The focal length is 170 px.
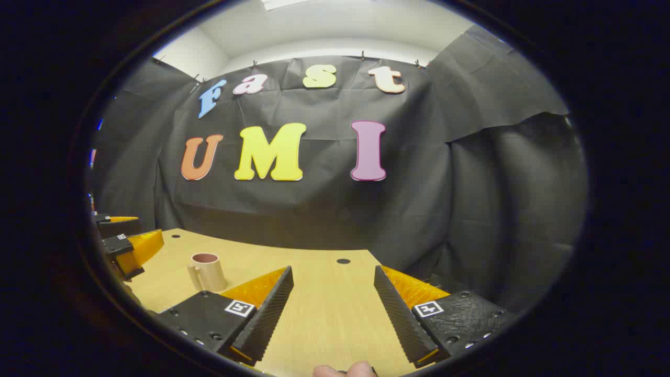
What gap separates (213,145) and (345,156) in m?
0.820

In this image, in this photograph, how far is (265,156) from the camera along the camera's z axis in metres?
0.773

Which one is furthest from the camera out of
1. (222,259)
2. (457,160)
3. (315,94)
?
(315,94)

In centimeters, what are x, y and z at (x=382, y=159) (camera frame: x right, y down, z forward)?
(20.3, -16.7, 70.8)

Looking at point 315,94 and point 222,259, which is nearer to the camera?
point 222,259

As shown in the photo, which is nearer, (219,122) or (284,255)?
(284,255)

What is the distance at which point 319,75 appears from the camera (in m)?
0.809

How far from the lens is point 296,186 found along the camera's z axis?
745mm

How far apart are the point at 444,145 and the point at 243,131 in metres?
1.083

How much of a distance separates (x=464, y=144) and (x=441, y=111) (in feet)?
0.901

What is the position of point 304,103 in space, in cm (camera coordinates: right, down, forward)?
(-17.5, -57.0, 80.4)

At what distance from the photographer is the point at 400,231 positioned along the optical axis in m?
0.696

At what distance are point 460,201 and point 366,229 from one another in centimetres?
46.7

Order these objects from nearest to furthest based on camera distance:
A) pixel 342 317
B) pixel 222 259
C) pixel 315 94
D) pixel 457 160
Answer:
pixel 342 317, pixel 222 259, pixel 457 160, pixel 315 94

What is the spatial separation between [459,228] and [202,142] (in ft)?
5.133

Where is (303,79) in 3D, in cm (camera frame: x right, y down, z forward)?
(-20.7, -81.0, 81.3)

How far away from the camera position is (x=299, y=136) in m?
0.774

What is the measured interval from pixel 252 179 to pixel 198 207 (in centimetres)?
42.1

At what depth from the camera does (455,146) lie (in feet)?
2.075

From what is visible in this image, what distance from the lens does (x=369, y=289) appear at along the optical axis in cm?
40.1

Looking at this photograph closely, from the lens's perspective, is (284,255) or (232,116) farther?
(232,116)

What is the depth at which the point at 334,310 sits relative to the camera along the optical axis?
30.2cm

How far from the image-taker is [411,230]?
68.5 centimetres
